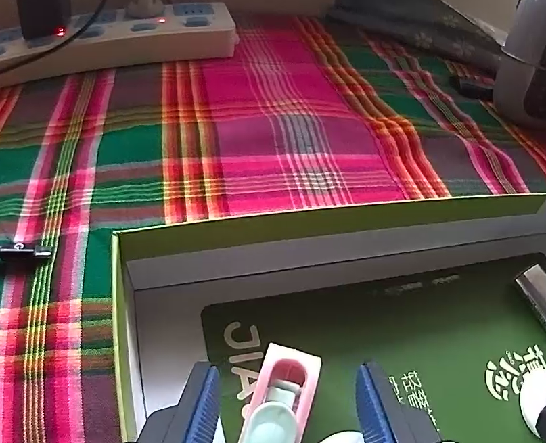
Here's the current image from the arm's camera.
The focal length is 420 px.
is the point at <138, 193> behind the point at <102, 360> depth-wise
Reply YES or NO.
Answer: YES
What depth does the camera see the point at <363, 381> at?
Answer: Approximately 0.105 m
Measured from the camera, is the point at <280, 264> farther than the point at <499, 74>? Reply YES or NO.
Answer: NO
